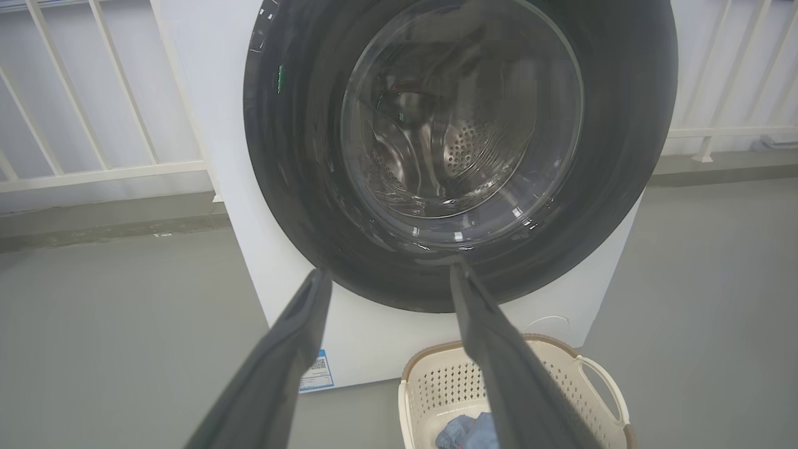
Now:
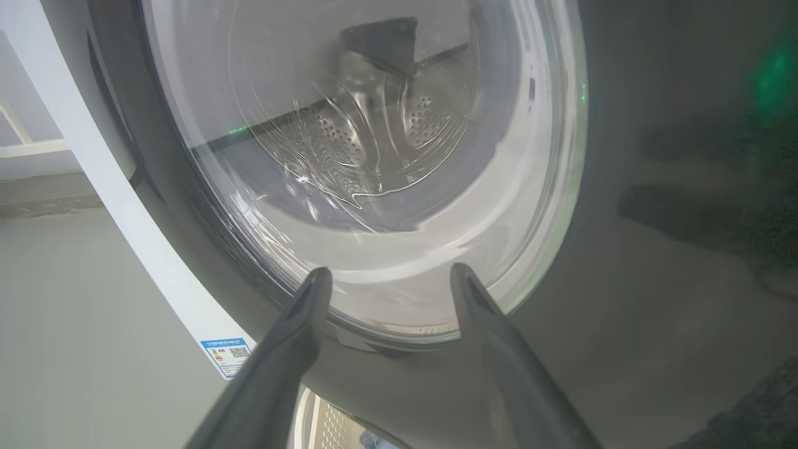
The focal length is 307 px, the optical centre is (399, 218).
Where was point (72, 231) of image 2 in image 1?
[105, 259]
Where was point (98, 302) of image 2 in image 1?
[147, 327]
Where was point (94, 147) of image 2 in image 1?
[239, 178]
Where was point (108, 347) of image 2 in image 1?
[167, 369]
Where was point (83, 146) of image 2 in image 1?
[229, 176]
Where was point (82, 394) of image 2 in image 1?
[148, 416]
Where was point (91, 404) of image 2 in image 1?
[160, 425]
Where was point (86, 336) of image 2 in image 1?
[142, 360]
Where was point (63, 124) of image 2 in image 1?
[216, 158]
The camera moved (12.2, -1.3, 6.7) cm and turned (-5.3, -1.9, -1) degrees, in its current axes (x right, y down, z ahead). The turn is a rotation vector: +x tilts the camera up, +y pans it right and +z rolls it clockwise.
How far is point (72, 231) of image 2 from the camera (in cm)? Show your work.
Same point in image 1: (105, 259)
Lens distortion: too large to triangulate
Depth by eye ≈ 93.8 cm
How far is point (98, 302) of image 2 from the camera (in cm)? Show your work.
Same point in image 1: (147, 327)
Lens distortion: too large to triangulate
Depth by eye ≈ 68.4 cm
